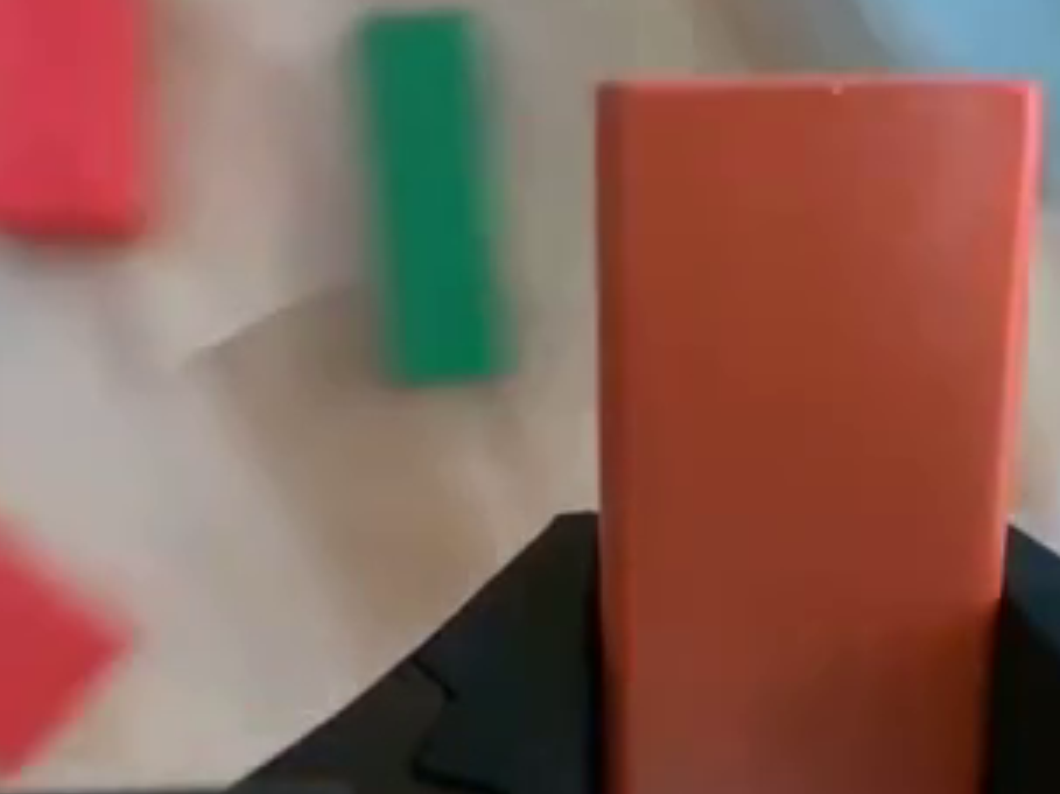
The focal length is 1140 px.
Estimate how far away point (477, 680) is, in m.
0.072
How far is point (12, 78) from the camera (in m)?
0.200
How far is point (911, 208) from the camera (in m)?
0.074
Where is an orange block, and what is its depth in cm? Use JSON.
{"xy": [813, 463], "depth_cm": 7.7}
